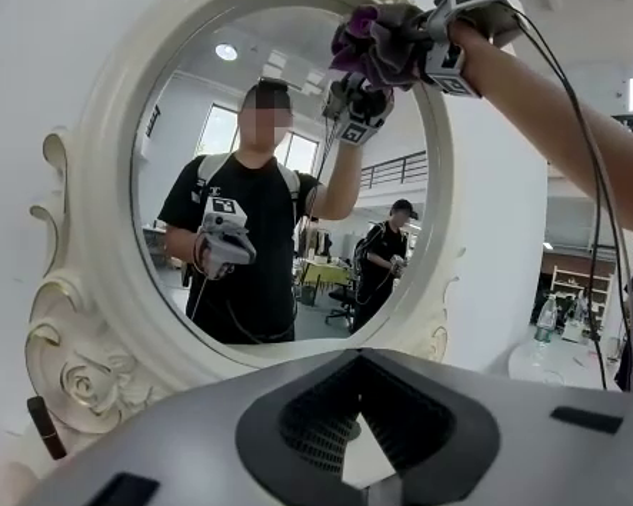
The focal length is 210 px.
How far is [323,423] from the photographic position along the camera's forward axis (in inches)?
3.03

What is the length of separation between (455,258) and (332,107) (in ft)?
1.288

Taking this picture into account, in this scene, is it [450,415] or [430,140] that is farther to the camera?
[430,140]

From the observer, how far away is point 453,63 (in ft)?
0.565

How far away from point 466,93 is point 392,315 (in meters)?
0.358

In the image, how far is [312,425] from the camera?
0.071m

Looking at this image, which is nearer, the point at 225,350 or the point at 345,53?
the point at 225,350

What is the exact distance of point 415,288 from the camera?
351 mm

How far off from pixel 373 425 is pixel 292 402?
58 mm

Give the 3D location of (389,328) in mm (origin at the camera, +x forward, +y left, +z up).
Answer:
(336, -119, -128)

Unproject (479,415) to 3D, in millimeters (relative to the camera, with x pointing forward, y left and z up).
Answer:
(43, -45, -49)

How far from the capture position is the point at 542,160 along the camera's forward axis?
0.834 metres

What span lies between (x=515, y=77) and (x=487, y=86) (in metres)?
0.036

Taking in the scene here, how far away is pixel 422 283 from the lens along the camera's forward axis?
345 mm

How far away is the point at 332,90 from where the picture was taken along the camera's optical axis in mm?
370

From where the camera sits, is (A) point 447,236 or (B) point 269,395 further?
(A) point 447,236

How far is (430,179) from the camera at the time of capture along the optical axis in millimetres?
377

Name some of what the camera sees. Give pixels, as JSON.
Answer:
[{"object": "mirror", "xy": [287, 155]}, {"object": "cloth", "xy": [383, 35]}]
